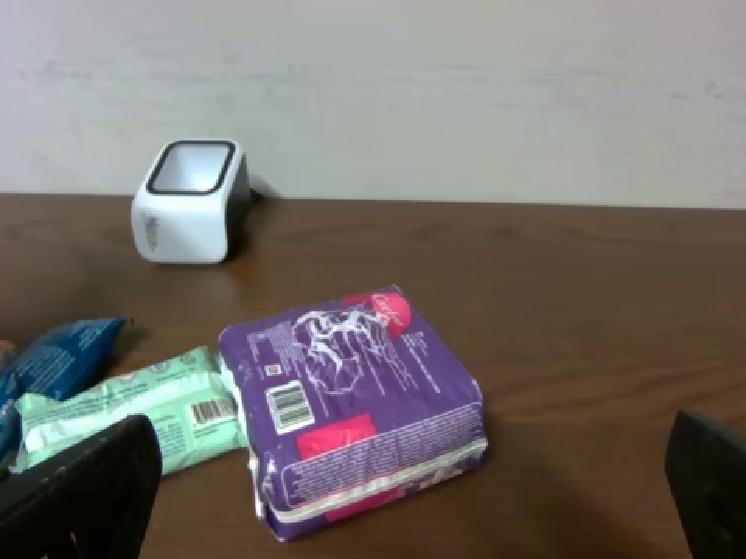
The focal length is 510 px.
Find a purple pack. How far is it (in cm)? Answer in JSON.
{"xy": [359, 395], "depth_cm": 25.7}
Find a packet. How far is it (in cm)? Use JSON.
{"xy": [173, 390], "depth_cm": 29.1}
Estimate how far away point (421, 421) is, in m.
0.249
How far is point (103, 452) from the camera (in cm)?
8.0
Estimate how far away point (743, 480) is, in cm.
7.5
